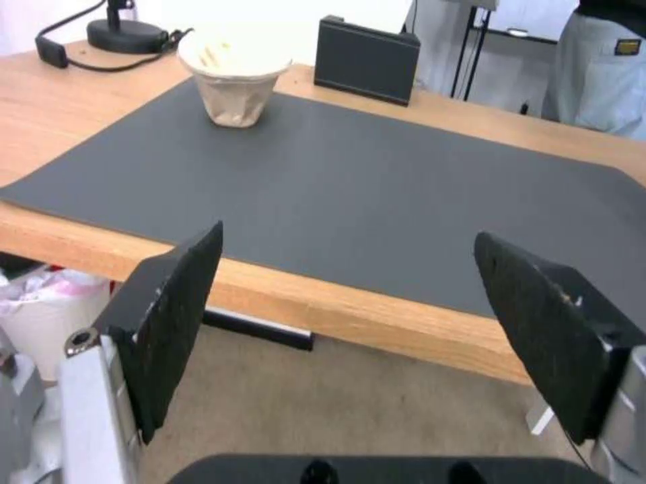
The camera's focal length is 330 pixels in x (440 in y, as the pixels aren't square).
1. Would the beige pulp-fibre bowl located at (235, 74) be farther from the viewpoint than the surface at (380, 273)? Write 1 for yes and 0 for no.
1
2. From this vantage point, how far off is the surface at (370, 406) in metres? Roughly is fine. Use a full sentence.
In camera coordinates, the surface at (370, 406) has a depth of 1.19 m.
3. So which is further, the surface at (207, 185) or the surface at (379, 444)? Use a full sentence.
Between the surface at (207, 185) and the surface at (379, 444), the more distant from the lens is the surface at (379, 444).
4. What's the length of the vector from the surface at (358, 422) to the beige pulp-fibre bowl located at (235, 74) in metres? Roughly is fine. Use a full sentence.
As the crow flies, the surface at (358, 422) to the beige pulp-fibre bowl located at (235, 74) is 1.02 m.
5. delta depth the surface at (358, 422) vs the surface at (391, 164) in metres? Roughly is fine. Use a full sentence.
The distance from the camera to the surface at (358, 422) minus the distance to the surface at (391, 164) comes out to 0.71 m.
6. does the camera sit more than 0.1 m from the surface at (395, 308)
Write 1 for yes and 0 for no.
1
